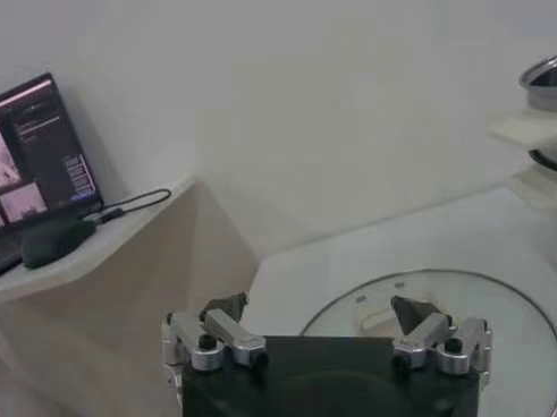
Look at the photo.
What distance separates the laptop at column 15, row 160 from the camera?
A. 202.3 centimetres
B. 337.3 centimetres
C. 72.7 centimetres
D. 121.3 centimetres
C.
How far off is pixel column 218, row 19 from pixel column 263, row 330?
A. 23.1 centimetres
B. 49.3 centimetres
B.
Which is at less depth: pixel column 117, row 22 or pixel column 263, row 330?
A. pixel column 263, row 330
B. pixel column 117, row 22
A.
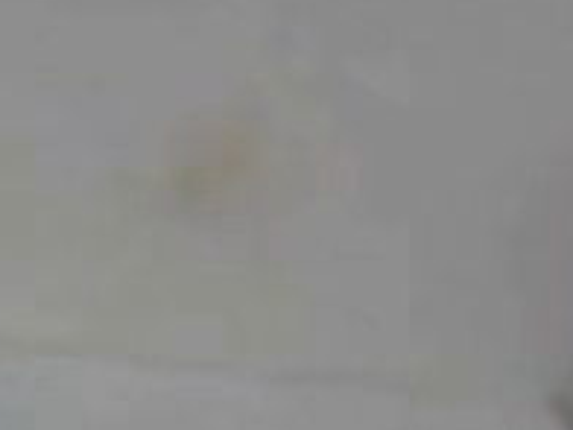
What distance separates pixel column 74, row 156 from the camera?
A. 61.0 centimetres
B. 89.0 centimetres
A.
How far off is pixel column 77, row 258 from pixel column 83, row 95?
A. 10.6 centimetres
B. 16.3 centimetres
A.
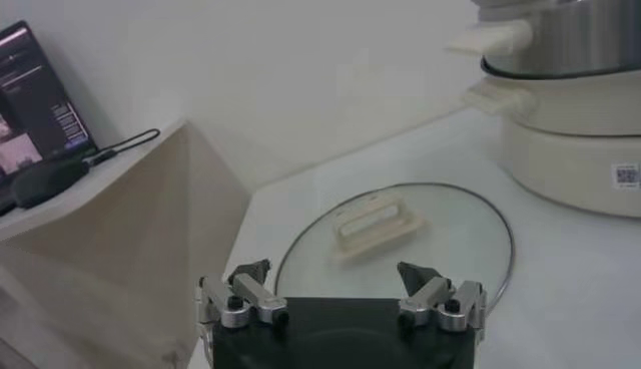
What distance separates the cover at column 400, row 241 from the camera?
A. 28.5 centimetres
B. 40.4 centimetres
B.
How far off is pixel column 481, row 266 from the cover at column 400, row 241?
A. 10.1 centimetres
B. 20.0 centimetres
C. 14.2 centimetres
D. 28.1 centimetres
A.
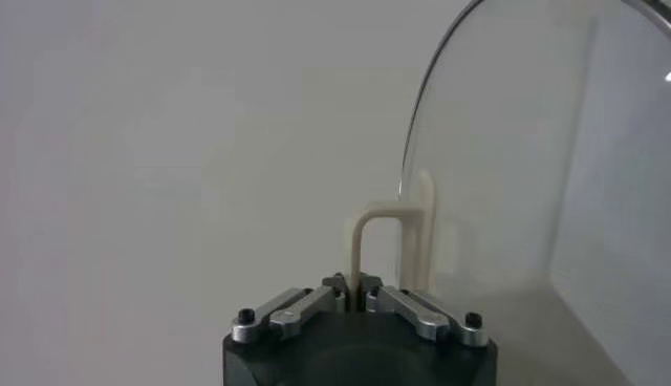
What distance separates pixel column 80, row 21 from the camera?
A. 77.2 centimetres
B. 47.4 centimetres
B.
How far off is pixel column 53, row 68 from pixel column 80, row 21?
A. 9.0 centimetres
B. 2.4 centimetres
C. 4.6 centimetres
A.
